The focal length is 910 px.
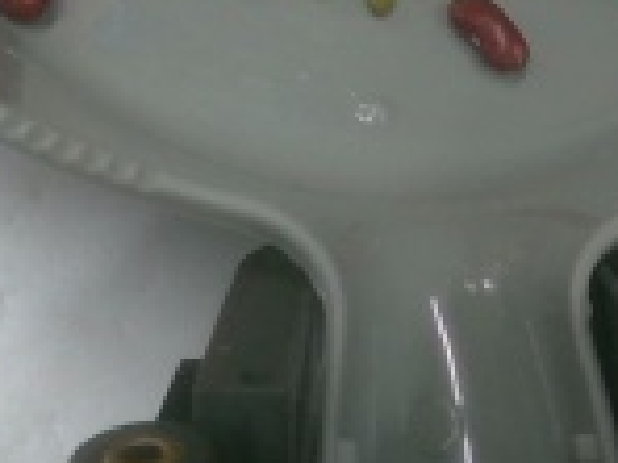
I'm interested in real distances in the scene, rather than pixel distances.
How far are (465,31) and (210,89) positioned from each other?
0.127ft

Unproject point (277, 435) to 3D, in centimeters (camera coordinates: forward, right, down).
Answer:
(7.1, -0.2, 1.6)

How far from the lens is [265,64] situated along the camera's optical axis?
12.5 cm

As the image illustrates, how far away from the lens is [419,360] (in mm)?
87

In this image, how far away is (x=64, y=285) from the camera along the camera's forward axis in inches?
4.74

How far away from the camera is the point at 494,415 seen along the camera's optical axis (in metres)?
0.08

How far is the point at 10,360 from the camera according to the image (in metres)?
0.13

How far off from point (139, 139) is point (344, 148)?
0.084 ft

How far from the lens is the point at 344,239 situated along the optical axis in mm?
96

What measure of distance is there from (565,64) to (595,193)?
0.03 metres

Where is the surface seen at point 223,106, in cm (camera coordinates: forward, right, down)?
(11.9, -1.1, -1.6)

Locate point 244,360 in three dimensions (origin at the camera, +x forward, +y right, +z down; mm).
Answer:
(75, -5, 11)

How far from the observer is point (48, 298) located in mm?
119

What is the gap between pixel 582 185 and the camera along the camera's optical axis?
0.373ft

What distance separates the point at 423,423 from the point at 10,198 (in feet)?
0.22

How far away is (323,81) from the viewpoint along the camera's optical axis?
124 millimetres
